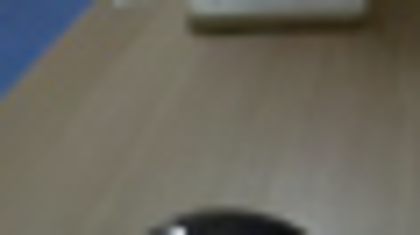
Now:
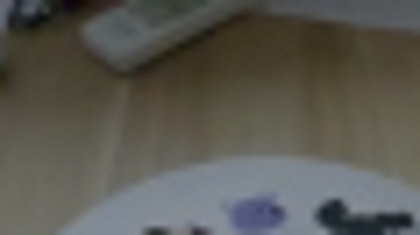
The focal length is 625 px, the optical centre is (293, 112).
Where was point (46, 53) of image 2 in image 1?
[398, 8]
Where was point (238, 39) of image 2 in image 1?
out of view
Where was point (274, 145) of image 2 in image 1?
out of view
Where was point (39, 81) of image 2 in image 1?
[403, 31]
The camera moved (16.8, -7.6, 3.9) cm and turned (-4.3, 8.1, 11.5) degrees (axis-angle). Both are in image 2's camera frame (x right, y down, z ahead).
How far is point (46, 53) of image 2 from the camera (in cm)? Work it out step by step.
Match in image 1: (398, 8)
Lens distortion: too large to triangulate
Depth by eye ≈ 41.4 cm
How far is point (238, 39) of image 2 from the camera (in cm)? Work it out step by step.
Match in image 1: out of view, so can't triangulate
Depth by eye ≈ 41.6 cm
